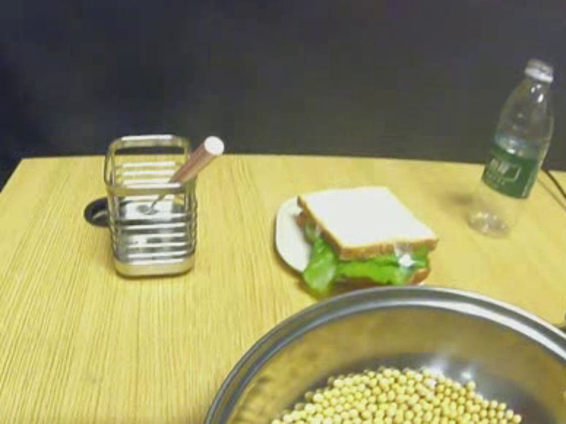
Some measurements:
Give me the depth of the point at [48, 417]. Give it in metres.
Roughly 0.238 m.
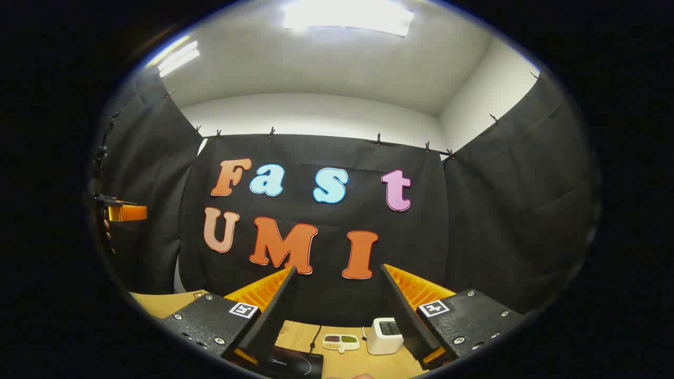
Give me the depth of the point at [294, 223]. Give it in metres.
Roughly 0.774 m.
